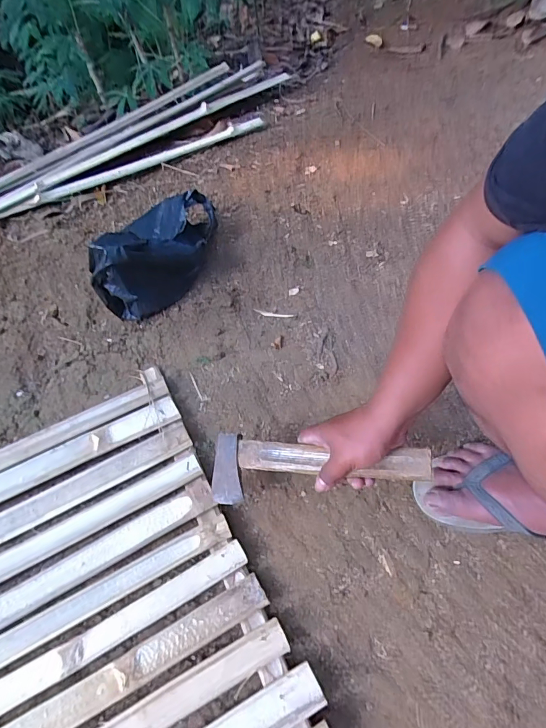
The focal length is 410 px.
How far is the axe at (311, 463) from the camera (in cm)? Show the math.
Edge pixels: (213, 468), (431, 468)
Physical size ≈ 26.7 cm
Apparent size = 431 − 213 = 218 px
Depth = focal length × physical size ÷ apparent size = 410 × 26.7 ÷ 218 = 50.2 cm
